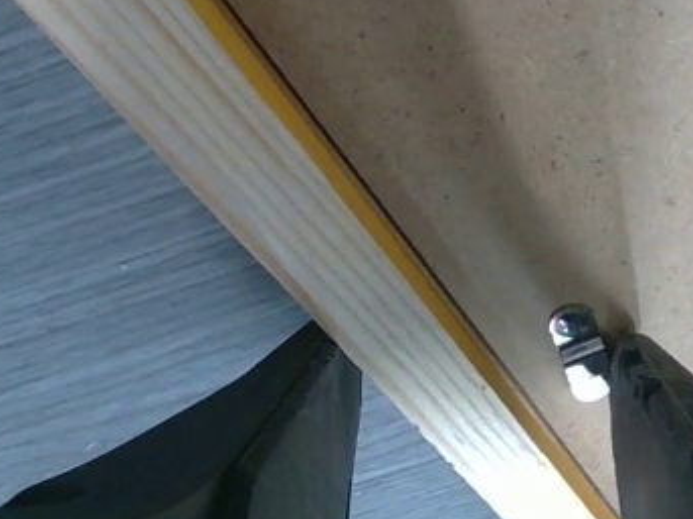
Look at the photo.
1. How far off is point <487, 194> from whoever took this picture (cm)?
12.8cm
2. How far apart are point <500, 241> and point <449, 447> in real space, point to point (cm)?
3.7cm
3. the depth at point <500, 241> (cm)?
13.3cm
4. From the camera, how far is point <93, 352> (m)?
0.154m
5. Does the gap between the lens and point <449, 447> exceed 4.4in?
Yes
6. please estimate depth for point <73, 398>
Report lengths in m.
0.162m
